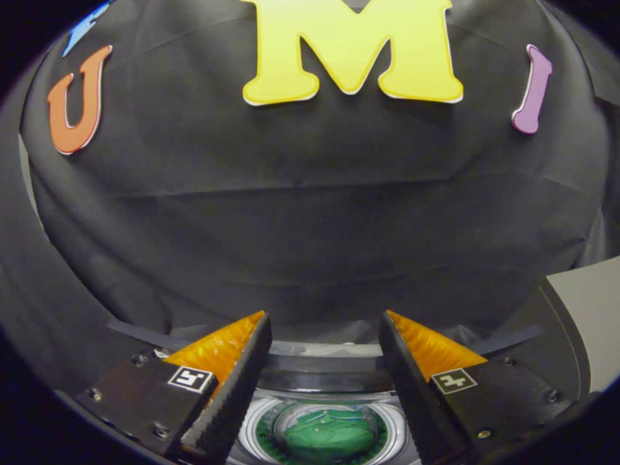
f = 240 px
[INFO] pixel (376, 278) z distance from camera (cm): 60.5
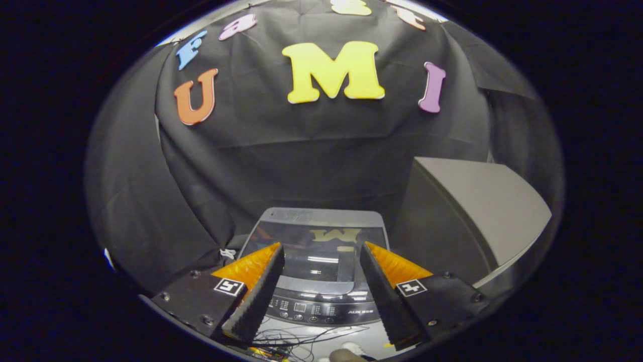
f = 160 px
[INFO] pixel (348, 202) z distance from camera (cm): 80.0
